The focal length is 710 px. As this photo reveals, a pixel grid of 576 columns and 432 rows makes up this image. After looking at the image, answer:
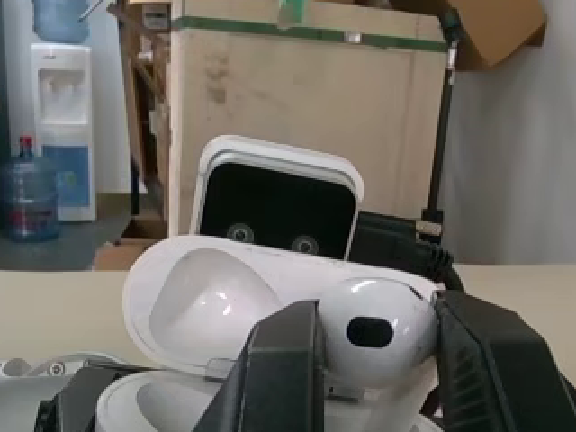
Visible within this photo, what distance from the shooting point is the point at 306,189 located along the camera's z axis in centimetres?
20.7

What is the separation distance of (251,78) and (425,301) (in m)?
0.905

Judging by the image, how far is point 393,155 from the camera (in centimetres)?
103.5

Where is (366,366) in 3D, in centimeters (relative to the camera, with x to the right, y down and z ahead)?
(1.1, 2.0, 9.4)

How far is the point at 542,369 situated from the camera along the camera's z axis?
70 mm

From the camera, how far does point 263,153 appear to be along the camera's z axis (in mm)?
210

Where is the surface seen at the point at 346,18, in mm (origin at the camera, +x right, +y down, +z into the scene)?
(80, -263, 985)

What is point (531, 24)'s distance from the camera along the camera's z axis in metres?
1.057

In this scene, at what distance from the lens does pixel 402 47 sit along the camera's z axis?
1.006m

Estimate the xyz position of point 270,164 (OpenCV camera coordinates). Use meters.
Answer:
(-0.005, -0.014, 0.209)

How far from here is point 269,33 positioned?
972 mm

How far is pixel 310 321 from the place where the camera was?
8.7cm

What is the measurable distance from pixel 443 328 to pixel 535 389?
0.023 m

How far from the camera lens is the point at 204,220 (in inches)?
8.19
